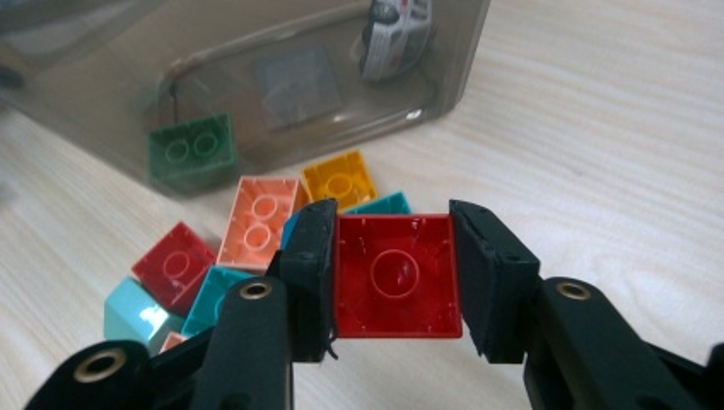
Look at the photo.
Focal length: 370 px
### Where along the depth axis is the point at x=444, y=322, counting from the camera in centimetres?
about 8.7 cm

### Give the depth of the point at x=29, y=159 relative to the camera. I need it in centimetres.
about 25.3 cm

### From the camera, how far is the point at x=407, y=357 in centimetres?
about 16.4 cm

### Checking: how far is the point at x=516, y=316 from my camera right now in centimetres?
about 7.3 cm

